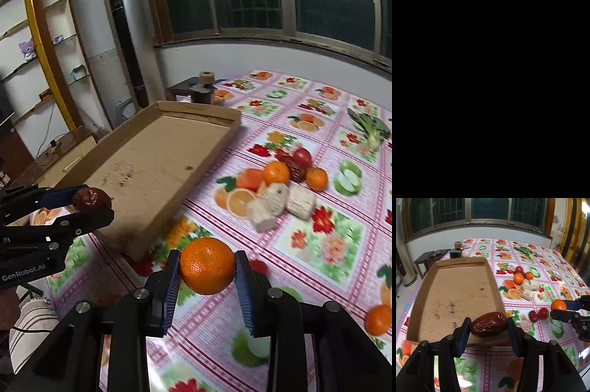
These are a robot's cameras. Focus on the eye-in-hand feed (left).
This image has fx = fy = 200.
Where along the depth axis is pixel <152, 173>, counting from the camera?
A. 14 cm B. 30 cm
B
Depth of the desk near <346, 241> from the viewer?
A. 33 cm B. 18 cm
B
distance from camera to the orange near <207, 266>?
A. 5 cm B. 7 cm C. 10 cm D. 15 cm
C
Q: distance between the orange near <207, 266> and the desk near <346, 241>?
A. 29 cm B. 67 cm C. 19 cm D. 44 cm
C
